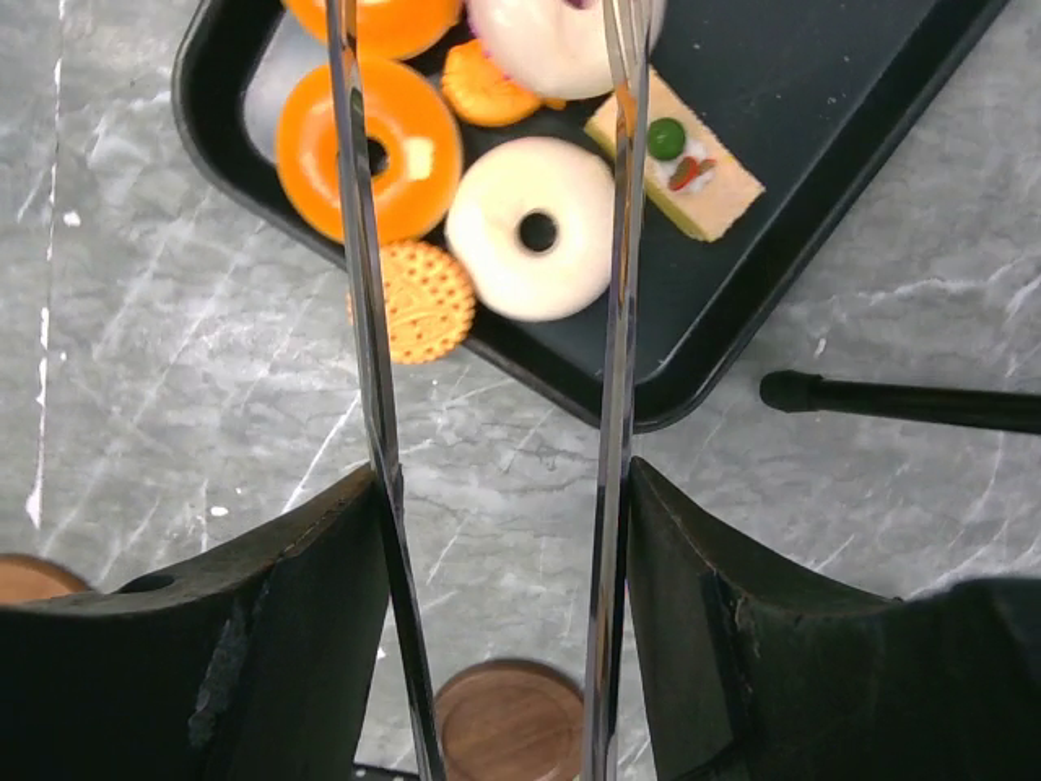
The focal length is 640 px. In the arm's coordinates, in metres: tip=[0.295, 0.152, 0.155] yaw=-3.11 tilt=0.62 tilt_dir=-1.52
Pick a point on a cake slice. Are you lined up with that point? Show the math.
Cake slice: at (695, 179)
Spot straight below the gripper: (526, 360)
Offset right in the picture ≈ 0.062 m
Offset up in the picture ≈ 0.070 m
Picture right, in the arm's axes = (cos(yaw), sin(yaw)) = (cos(-3.11), sin(-3.11)) = (-1.000, -0.032)
Picture up, in the arm's axes = (-sin(yaw), cos(yaw)) = (0.032, -1.000)
Move = offset right × picture right + offset up × picture up = 0.062 × (-1.000, -0.032) + 0.070 × (0.032, -1.000) = (-0.060, -0.072) m
New position = tip + move = (0.295, 0.152) + (-0.060, -0.072) = (0.235, 0.080) m
Length of the move = √((-0.060)² + (-0.072)²) = 0.094 m
Lined up (within 0.02 m)? 0.094 ≥ 0.02, so no
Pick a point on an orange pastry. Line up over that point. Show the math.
Orange pastry: at (410, 122)
Spot straight below the gripper: (526, 360)
Offset right in the picture ≈ -0.040 m
Offset up in the picture ≈ 0.089 m
Picture right, in the arm's axes = (cos(yaw), sin(yaw)) = (cos(-3.11), sin(-3.11)) = (-1.000, -0.032)
Picture up, in the arm's axes = (-sin(yaw), cos(yaw)) = (0.032, -1.000)
Move = offset right × picture right + offset up × picture up = -0.040 × (-1.000, -0.032) + 0.089 × (0.032, -1.000) = (0.043, -0.088) m
New position = tip + move = (0.295, 0.152) + (0.043, -0.088) = (0.338, 0.064) m
Length of the move = √(0.043² + (-0.088)²) = 0.098 m
Lined up to begin with (within 0.02 m)? 0.098 ≥ 0.02, so no
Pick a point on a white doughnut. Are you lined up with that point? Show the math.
White doughnut: at (532, 174)
Spot straight below the gripper: (526, 360)
Offset right in the picture ≈ 0.003 m
Offset up in the picture ≈ 0.072 m
Picture right, in the arm's axes = (cos(yaw), sin(yaw)) = (cos(-3.11), sin(-3.11)) = (-1.000, -0.032)
Picture up, in the arm's axes = (-sin(yaw), cos(yaw)) = (0.032, -1.000)
Move = offset right × picture right + offset up × picture up = 0.003 × (-1.000, -0.032) + 0.072 × (0.032, -1.000) = (-0.001, -0.072) m
New position = tip + move = (0.295, 0.152) + (-0.001, -0.072) = (0.294, 0.080) m
Length of the move = √((-0.001)² + (-0.072)²) = 0.072 m
Lined up (within 0.02 m)? 0.072 ≥ 0.02, so no
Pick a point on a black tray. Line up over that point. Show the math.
Black tray: at (810, 88)
Spot straight below the gripper: (526, 360)
Offset right in the picture ≈ 0.115 m
Offset up in the picture ≈ 0.108 m
Picture right, in the arm's axes = (cos(yaw), sin(yaw)) = (cos(-3.11), sin(-3.11)) = (-1.000, -0.032)
Picture up, in the arm's axes = (-sin(yaw), cos(yaw)) = (0.032, -1.000)
Move = offset right × picture right + offset up × picture up = 0.115 × (-1.000, -0.032) + 0.108 × (0.032, -1.000) = (-0.112, -0.112) m
New position = tip + move = (0.295, 0.152) + (-0.112, -0.112) = (0.183, 0.040) m
Length of the move = √((-0.112)² + (-0.112)²) = 0.158 m
Lined up to begin with (within 0.02 m)? 0.158 ≥ 0.02, so no
